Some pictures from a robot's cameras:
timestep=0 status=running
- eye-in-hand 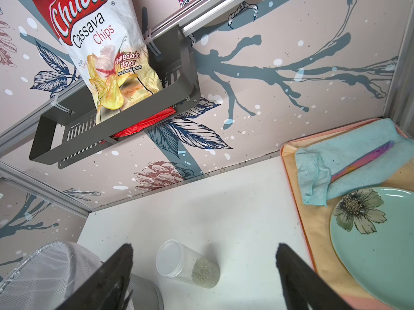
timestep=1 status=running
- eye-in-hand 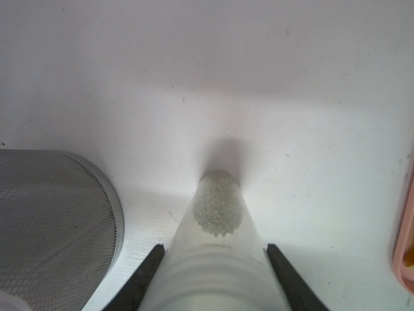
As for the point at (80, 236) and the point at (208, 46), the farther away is the point at (208, 46).
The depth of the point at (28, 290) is 12 cm.
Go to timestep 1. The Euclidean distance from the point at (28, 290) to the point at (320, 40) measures 35 cm.
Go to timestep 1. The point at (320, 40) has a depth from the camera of 21 cm.
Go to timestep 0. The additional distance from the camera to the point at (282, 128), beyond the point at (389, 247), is 21 cm.
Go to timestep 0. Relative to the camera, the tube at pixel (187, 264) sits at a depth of 32 cm.
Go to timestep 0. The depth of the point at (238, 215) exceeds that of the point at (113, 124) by 19 cm.
